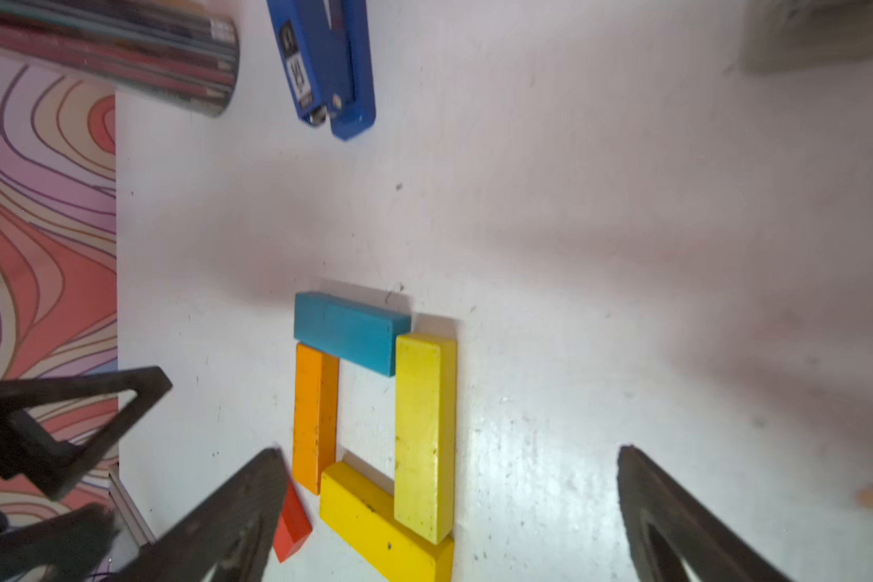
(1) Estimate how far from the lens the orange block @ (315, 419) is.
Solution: Around 22.7 cm
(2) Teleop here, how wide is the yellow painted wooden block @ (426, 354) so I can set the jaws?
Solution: Around 3.1 cm
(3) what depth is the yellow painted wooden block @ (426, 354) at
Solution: Around 17.1 cm
